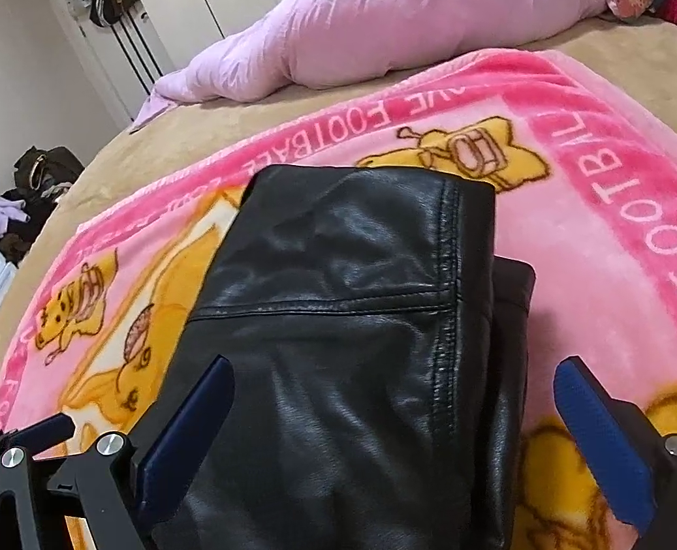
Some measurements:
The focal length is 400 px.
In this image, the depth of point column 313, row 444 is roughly 5.8 inches.
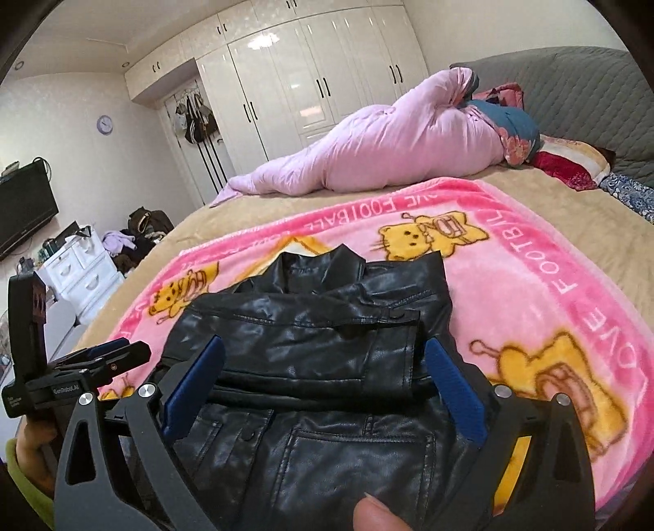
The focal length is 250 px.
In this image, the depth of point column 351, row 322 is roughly 10.9 inches.
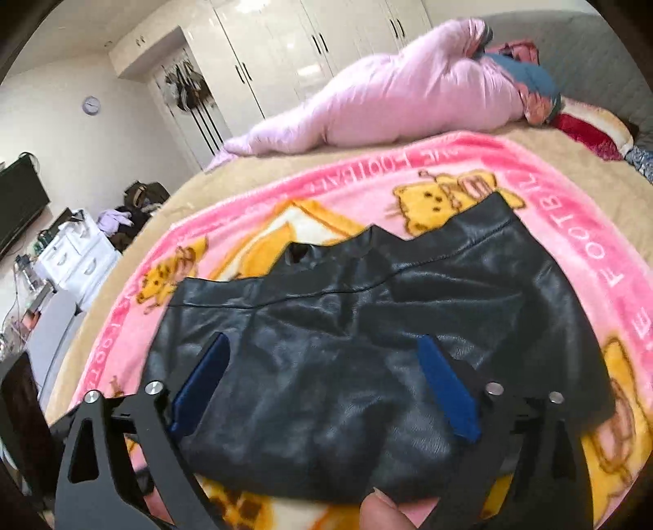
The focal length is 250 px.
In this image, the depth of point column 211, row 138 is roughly 107.9 inches.
